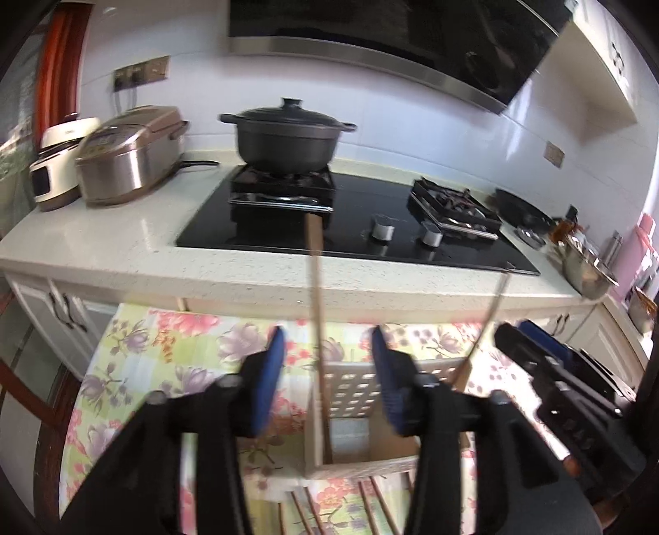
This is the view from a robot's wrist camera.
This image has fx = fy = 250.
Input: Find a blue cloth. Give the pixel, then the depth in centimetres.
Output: I can't tell, because I don't see any blue cloth.
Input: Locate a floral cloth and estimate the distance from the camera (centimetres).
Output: (x=165, y=371), 28 cm
